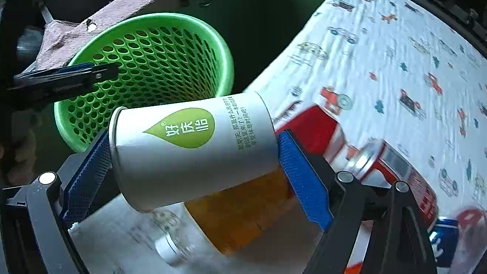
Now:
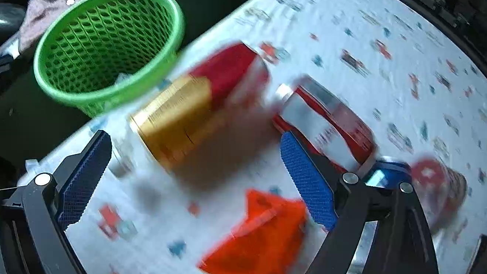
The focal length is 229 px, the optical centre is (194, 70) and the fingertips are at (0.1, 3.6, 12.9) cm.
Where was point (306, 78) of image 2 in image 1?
[384, 146]
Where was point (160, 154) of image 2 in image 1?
[222, 244]
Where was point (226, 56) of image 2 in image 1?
[299, 126]
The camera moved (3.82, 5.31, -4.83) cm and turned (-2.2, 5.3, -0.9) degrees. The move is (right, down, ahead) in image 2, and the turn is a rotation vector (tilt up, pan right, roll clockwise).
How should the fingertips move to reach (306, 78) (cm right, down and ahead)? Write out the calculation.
Match in image 1: (384, 146)
Lens distortion: too large to triangulate
Depth: about 19.8 cm
Right of the camera: about 10.7 cm
Down from the camera: about 0.7 cm
From the fingertips = (right, down, depth) - fingertips = (10.7, 0.7, 19.8) - (0.1, 3.6, 12.9) = (10.6, -2.9, 6.9) cm
Between the fingers? no
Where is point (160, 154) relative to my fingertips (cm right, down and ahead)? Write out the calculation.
Match in image 1: (222, 244)
Lens distortion: too large to triangulate
Depth: about 18.2 cm
Right of the camera: about -2.9 cm
Down from the camera: about 7.0 cm
From the fingertips = (right, down, depth) - fingertips = (-2.9, 7.0, 18.2) - (0.1, 3.6, 12.9) = (-3.0, 3.4, 5.3) cm
Between the fingers? no
